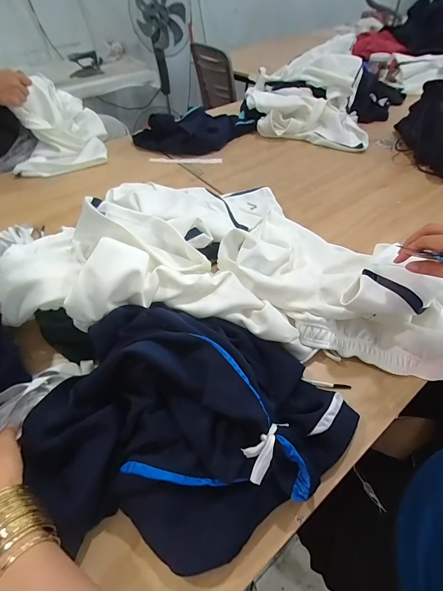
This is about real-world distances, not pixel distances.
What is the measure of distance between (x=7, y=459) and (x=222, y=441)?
0.230 m

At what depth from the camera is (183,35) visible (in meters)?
1.944

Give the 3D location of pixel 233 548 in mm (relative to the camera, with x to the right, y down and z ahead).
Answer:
(14, 272, 318)

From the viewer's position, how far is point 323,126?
95.7 cm

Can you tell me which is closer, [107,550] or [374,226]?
[107,550]

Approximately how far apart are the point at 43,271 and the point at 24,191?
0.573 m

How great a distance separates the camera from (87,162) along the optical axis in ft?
3.071

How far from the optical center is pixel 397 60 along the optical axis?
1.211 metres

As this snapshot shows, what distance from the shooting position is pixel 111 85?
1.716 meters

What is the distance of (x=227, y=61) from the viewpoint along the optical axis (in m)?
1.633

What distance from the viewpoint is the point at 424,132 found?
77.2cm

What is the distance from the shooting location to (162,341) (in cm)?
38.5

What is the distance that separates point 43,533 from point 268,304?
14.52 inches

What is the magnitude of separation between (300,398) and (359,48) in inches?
69.24

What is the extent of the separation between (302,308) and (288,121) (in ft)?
2.649

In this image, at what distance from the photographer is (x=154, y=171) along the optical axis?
0.922 meters

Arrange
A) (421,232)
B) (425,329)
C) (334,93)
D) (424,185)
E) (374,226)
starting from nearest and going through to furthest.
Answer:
(421,232), (425,329), (374,226), (424,185), (334,93)

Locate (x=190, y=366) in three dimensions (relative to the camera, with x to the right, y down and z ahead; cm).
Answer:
(-4.0, 9.1, 37.6)

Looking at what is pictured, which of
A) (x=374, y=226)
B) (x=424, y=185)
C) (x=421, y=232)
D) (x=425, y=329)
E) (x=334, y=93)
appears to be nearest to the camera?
(x=421, y=232)

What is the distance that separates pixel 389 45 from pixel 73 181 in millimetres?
1564

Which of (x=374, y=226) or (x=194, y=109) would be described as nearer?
(x=374, y=226)

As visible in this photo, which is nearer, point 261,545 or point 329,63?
point 261,545

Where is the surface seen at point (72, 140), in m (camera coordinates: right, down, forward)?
(-0.524, -0.549, 1.001)
